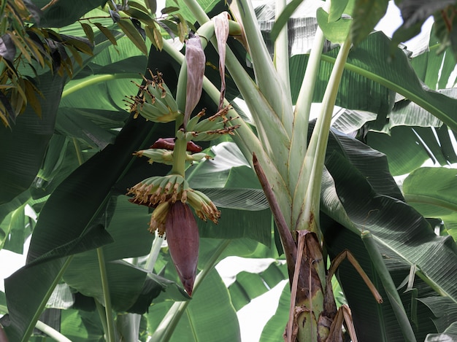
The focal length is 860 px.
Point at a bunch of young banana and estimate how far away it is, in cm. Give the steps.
Position in the image: (168, 155)
Edges: (133, 154), (208, 157)
Span in the image = √((208 - 133)² + (157 - 154)²) = 75 px
Real span ≈ 24.1 cm
Depth = focal length · real span / span in the image = 860 · 24.1 / 75 = 276.3 cm
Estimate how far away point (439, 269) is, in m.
3.351
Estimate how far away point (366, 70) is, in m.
3.795
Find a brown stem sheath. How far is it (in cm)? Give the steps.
Position in the image: (277, 217)
Edges: (254, 153), (290, 281)
Span in the image = √((290 - 254)² + (281 - 153)²) = 133 px
Real span ≈ 46.8 cm
Depth = focal length · real span / span in the image = 860 · 46.8 / 133 = 302.6 cm
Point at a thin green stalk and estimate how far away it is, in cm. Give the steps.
Position in the image: (317, 152)
Edges: (301, 227), (348, 35)
Span in the image = √((348 - 301)² + (227 - 35)²) = 198 px
Real span ≈ 73.3 cm
Depth = focal length · real span / span in the image = 860 · 73.3 / 198 = 318.4 cm
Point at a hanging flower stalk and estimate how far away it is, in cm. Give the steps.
Position in the image: (177, 156)
Edges: (188, 294), (193, 36)
Span in the image = √((193 - 188)² + (294 - 36)²) = 258 px
Real span ≈ 80.1 cm
Depth = focal length · real span / span in the image = 860 · 80.1 / 258 = 267.0 cm
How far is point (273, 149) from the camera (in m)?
3.244
